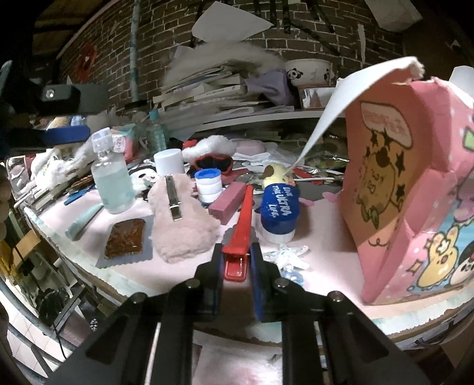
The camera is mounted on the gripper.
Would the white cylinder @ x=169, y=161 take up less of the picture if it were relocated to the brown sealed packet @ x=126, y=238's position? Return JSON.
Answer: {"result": "no"}
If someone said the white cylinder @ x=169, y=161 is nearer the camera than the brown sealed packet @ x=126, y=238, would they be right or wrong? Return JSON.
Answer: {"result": "wrong"}
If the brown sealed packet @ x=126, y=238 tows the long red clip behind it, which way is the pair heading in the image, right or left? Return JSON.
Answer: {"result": "left"}
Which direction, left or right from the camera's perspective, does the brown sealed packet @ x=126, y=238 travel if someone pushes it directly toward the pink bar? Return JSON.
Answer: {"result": "right"}
